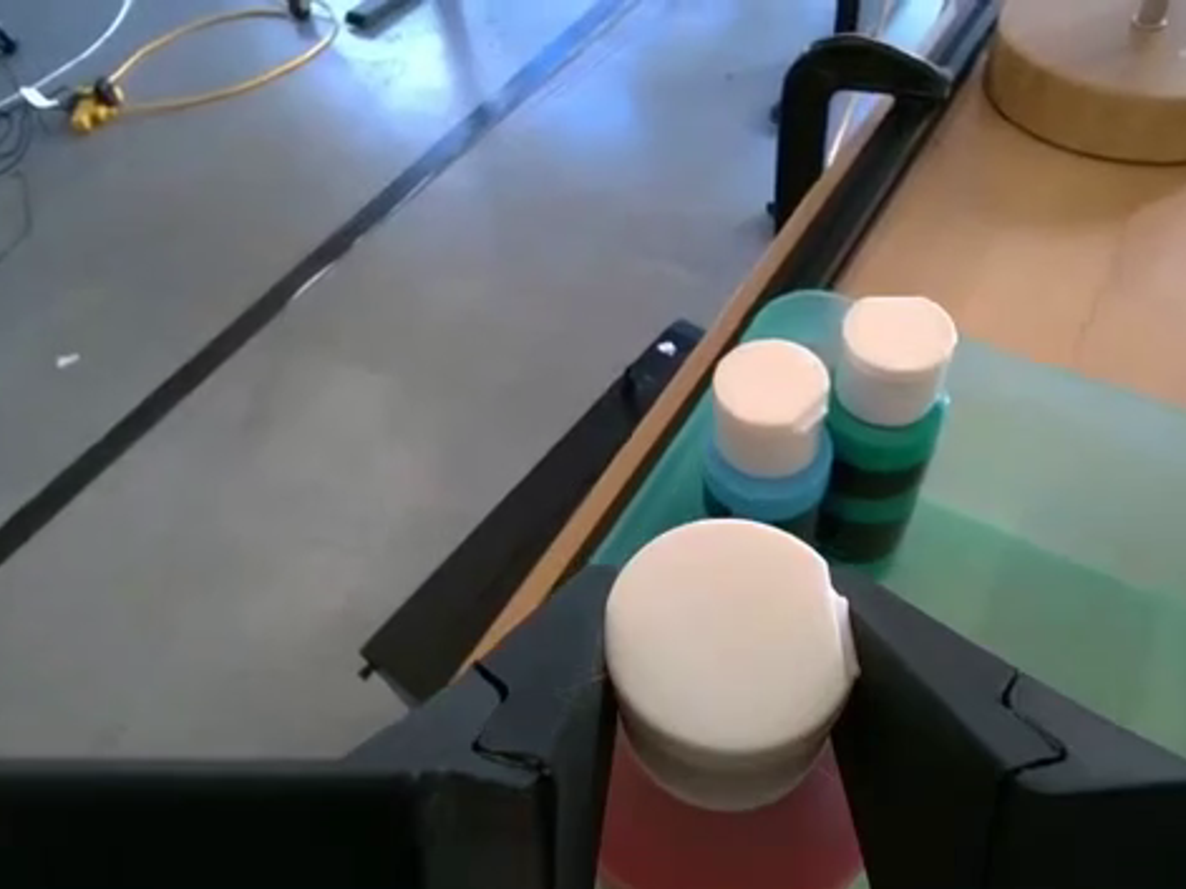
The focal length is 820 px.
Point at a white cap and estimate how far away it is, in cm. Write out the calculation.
Pixel: (728, 653)
Opposite edges: (710, 522), (753, 806)
Span in the image = sqrt((753 - 710)^2 + (806 - 522)^2) = 287 px
Real span: about 3.0 cm
Depth = focal length * real span / span in the image = 820 * 3.0 / 287 = 8.6 cm
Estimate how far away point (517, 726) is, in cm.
6.4
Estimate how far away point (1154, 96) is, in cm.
36.4
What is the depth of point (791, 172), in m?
0.457
